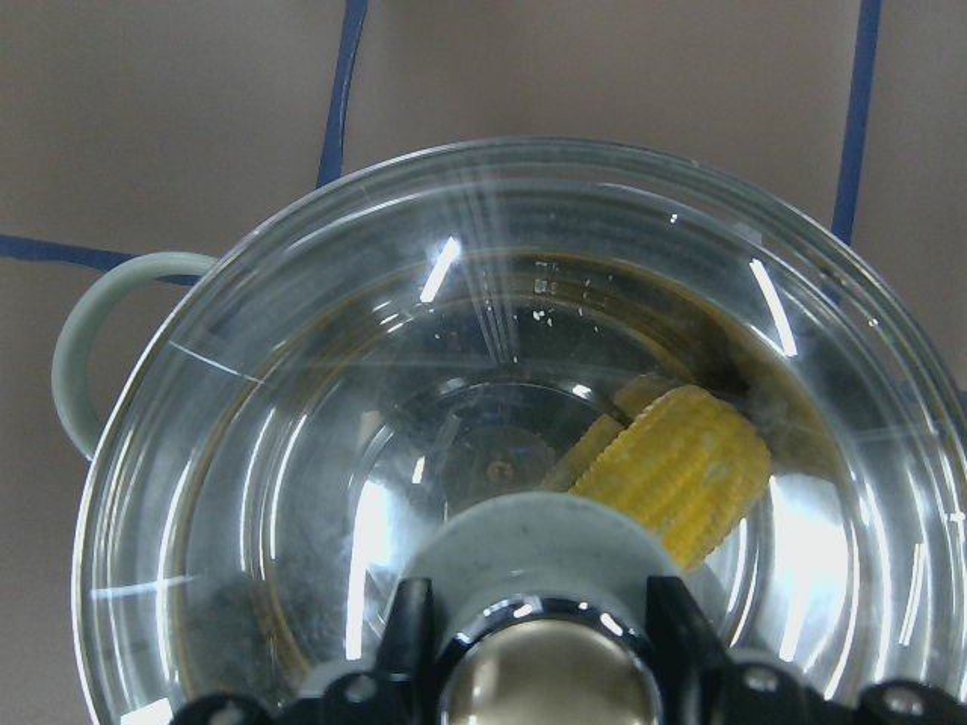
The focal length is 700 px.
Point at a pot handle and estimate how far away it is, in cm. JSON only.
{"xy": [82, 423], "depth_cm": 20.1}
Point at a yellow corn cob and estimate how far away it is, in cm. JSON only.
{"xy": [686, 472], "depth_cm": 23.6}
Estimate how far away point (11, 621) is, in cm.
32.1
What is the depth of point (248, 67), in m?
0.322
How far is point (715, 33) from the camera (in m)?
0.328
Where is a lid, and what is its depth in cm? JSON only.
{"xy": [348, 423], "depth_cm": 26.3}
